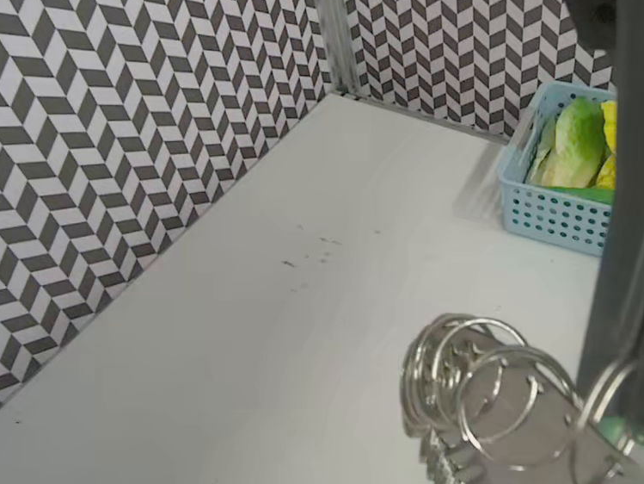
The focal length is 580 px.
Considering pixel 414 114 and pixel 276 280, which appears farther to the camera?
pixel 414 114

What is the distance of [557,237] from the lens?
63.3cm

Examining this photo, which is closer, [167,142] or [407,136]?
[167,142]

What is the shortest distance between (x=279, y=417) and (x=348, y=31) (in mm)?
524

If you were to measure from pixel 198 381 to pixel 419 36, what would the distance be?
1.652ft

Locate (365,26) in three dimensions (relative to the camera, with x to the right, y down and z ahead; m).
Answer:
(0.071, -0.284, 0.821)

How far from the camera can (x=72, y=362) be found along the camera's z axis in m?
0.689

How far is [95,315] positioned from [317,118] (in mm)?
408

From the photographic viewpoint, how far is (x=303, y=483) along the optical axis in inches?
21.00

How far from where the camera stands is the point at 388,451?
0.533m

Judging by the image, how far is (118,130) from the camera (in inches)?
26.56

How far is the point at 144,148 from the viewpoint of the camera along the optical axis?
2.321ft

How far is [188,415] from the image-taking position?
60.8 centimetres

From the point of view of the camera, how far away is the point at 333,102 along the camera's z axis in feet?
3.047

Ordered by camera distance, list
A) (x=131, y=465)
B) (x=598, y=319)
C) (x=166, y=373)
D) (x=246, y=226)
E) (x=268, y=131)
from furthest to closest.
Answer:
(x=268, y=131)
(x=246, y=226)
(x=166, y=373)
(x=131, y=465)
(x=598, y=319)

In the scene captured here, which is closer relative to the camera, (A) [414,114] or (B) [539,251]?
(B) [539,251]

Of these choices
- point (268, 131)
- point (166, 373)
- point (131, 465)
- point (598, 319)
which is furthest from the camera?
point (268, 131)

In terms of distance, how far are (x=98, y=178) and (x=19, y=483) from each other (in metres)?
0.291

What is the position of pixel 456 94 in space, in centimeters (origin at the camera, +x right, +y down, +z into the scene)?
(20.1, -19.7, 81.0)

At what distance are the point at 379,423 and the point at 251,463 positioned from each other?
0.124m

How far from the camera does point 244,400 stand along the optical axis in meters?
0.604

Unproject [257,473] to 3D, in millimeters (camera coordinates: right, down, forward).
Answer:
(-54, 202, 551)

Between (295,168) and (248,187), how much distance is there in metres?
0.070
